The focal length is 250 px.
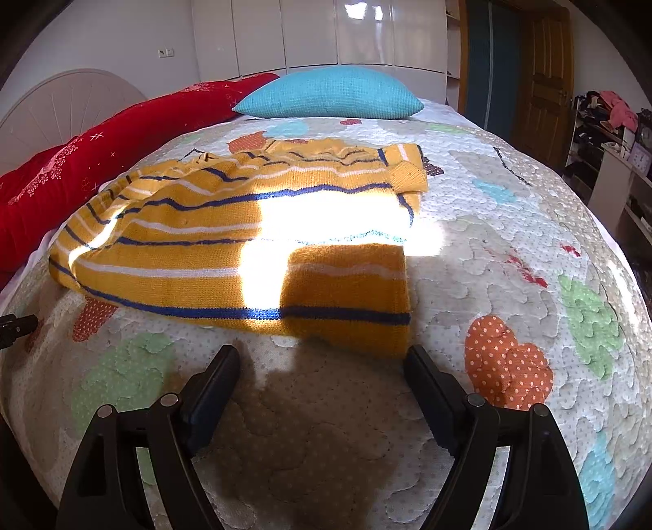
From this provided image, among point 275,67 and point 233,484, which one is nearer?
point 233,484

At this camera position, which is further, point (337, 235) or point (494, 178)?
point (494, 178)

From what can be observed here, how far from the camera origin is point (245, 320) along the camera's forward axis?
0.374ft

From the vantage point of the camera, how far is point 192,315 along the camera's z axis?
0.118 metres

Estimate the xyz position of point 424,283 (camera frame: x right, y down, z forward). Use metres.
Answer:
(0.061, 0.001, 0.139)

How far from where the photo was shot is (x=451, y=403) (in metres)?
0.068

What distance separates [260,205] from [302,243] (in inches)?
1.65

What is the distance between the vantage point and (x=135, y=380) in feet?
0.333

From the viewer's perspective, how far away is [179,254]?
12.4cm

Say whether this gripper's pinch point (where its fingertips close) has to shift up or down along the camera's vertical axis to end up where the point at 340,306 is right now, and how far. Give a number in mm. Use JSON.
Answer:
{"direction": "up", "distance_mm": 25}

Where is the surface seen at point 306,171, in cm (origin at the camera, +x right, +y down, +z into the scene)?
(-1.0, -7.1, 15.2)

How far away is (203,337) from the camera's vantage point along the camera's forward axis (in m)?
0.122

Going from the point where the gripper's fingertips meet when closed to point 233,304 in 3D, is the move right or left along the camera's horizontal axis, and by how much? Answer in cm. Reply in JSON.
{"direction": "left", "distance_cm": 4.4}

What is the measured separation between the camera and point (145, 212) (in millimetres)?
148

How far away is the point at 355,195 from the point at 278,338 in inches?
3.59

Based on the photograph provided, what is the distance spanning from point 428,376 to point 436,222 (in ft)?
0.448

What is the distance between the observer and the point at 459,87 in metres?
1.672

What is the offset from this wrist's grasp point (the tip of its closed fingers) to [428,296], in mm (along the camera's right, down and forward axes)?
(58, -28, 3)

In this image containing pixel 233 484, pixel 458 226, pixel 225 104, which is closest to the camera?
pixel 233 484

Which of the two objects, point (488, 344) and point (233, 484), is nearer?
point (233, 484)

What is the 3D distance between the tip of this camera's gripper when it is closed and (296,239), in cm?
6.0

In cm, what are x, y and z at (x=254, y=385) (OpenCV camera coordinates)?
(-3.0, 4.7, 10.3)

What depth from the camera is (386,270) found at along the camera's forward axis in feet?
0.366

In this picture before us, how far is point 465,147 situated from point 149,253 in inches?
16.72

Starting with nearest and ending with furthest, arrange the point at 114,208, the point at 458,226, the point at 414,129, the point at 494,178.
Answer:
the point at 458,226 < the point at 114,208 < the point at 494,178 < the point at 414,129

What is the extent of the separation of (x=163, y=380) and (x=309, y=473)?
85 mm

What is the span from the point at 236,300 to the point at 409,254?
110mm
